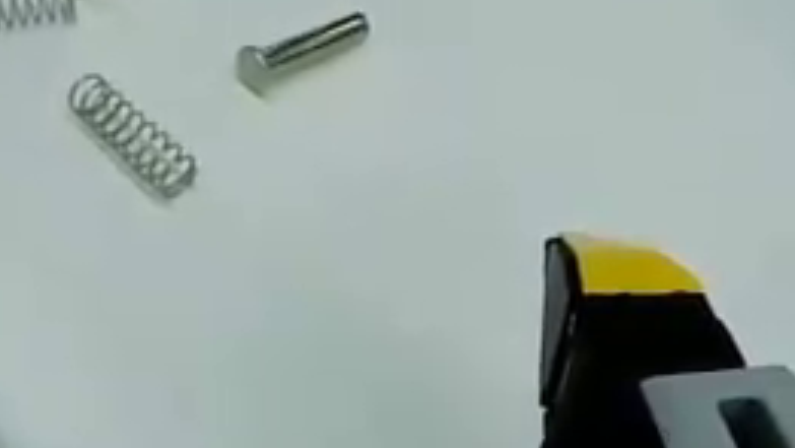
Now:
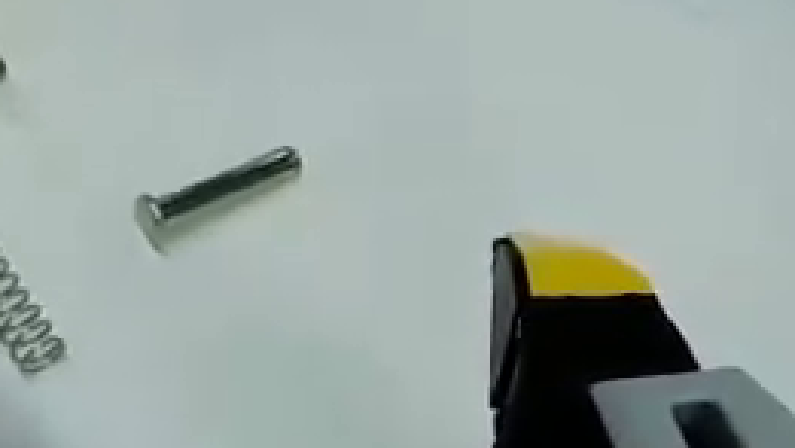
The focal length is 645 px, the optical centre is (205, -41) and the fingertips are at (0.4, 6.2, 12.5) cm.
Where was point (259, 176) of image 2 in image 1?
[338, 35]
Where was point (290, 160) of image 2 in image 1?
[361, 24]
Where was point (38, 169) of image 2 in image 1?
[143, 44]
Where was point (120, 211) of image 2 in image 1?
[224, 66]
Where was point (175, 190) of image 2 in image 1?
[273, 44]
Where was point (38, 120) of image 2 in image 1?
[135, 11]
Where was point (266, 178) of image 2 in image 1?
[343, 37]
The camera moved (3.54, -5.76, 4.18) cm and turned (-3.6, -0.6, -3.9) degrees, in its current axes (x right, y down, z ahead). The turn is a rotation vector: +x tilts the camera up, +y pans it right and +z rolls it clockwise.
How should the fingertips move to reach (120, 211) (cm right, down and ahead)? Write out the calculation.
Match in image 1: (224, 66)
Lens distortion: too large to triangulate
Depth ≈ 20.5 cm
Right of the camera ≈ -2.9 cm
Down from the camera ≈ 8.5 cm
From the fingertips = (right, down, depth) − fingertips = (-2.9, 8.5, 20.5) − (0.4, 6.2, 12.5) = (-3.3, 2.3, 8.0) cm
Between the fingers? no
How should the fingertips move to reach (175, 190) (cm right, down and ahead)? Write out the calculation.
Match in image 1: (273, 44)
Lens distortion: small
With the camera's turn undone = (273, 44) rotated by (3.6, 0.6, 3.9) degrees = (275, 8)
Shift in y = 8 − 190 = -182 px
Pixels from centre = 8 − (-41) = 49 px
Depth = (focal length × move down − pixels from centre × move ahead) / shift = (645 × (-5.76) − 49 × 4.18) / (-182) = (-3715.2 − 204.82) / (-182) = -3920.02 / (-182) = 21.5 cm
Right of the camera ≈ -1.1 cm
Down from the camera ≈ 8.1 cm
From the fingertips = (right, down, depth) − fingertips = (-1.1, 8.1, 21.5) − (0.4, 6.2, 12.5) = (-1.5, 1.9, 9.0) cm
Between the fingers? no
